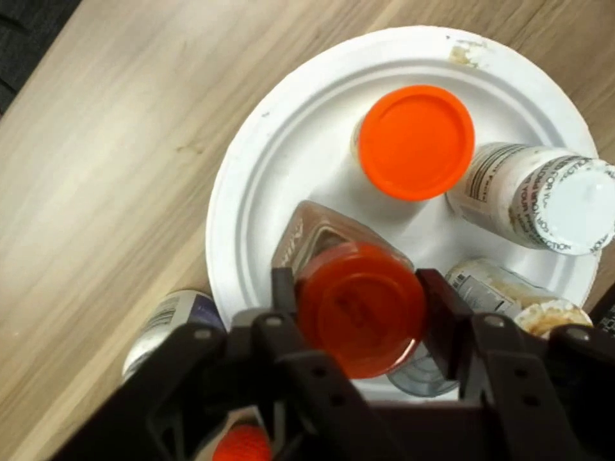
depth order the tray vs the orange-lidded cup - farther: the tray
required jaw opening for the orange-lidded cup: 5.1 cm
